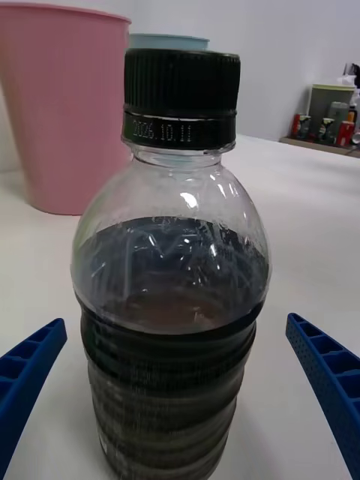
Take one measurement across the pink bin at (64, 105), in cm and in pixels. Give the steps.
Physical size: about 22.8 cm
Edge pixels: (63, 214), (65, 7)
Apparent size = sqrt((65 - 63)^2 + (214 - 7)^2) = 207 px
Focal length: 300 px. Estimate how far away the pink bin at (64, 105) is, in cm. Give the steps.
Depth = focal length * physical size / apparent size = 300 * 22.8 / 207 = 33.0 cm
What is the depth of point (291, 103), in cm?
140.9
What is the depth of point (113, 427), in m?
0.116
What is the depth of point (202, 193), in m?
0.083
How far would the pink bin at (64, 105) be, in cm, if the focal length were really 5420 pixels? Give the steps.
Depth = focal length * physical size / apparent size = 5420 * 22.8 / 207 = 597.0 cm
